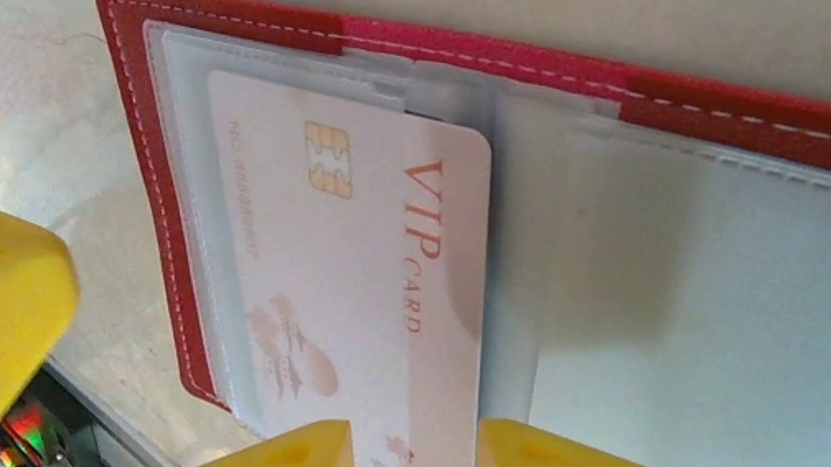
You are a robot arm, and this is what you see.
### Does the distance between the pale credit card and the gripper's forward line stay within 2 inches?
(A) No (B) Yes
B

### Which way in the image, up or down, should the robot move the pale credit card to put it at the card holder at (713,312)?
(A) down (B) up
A

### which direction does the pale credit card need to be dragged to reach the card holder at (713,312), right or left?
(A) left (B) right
B

